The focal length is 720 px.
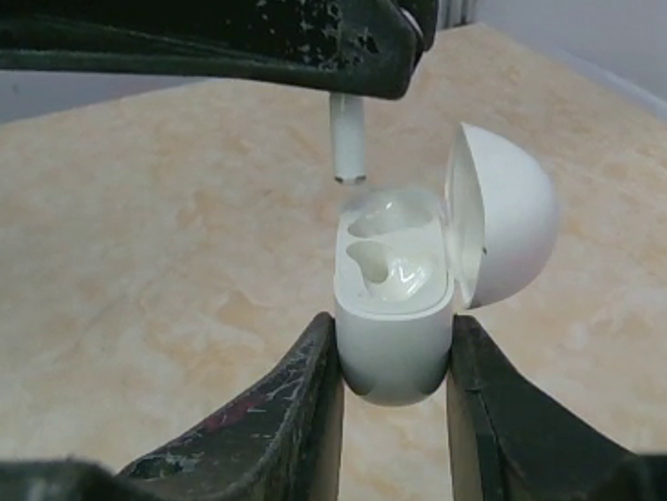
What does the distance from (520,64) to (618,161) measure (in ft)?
0.68

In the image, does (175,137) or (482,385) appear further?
(175,137)

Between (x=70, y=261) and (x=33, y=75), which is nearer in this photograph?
(x=70, y=261)

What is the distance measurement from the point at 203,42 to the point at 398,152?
19.72 inches

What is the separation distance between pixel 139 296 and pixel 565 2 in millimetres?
562

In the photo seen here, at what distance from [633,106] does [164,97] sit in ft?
1.50

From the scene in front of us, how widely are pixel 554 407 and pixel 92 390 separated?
14.28 inches

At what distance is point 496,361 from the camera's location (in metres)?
0.11

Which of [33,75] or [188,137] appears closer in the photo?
[188,137]

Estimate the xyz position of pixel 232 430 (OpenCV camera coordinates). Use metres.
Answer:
(-0.012, 0.022, 0.090)

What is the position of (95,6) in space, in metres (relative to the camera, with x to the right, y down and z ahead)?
(-0.038, -0.040, 0.120)

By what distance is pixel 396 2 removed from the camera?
11.6 cm

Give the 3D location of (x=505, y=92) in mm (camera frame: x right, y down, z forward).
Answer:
(175, -161, 707)

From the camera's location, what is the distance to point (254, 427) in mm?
90

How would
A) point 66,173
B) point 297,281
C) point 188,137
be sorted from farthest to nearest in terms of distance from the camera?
point 188,137 → point 66,173 → point 297,281

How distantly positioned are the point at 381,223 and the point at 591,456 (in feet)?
0.23

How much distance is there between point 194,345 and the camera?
43.9 centimetres

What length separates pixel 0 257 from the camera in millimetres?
508

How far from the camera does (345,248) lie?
0.13 meters

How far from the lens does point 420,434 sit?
383 millimetres

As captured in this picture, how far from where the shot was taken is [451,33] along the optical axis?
0.82 m

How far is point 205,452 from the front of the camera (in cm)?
8.2

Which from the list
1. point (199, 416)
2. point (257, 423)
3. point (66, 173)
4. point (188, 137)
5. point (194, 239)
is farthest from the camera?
point (188, 137)
